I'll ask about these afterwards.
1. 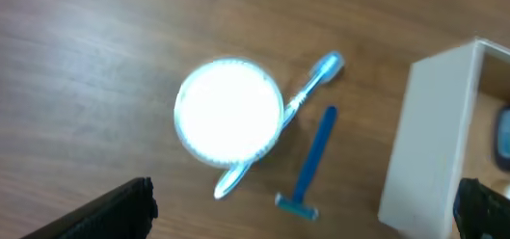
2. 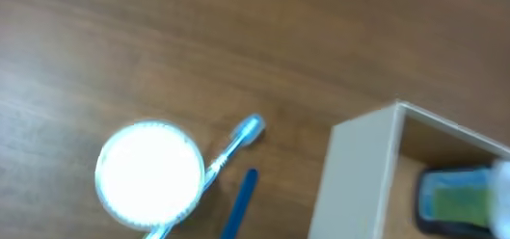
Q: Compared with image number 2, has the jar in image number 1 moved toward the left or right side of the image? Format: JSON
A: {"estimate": "right"}
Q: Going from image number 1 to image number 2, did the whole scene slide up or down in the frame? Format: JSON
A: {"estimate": "down"}
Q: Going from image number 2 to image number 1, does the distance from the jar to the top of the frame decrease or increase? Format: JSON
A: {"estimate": "decrease"}
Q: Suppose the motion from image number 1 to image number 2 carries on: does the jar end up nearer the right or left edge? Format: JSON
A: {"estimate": "left"}
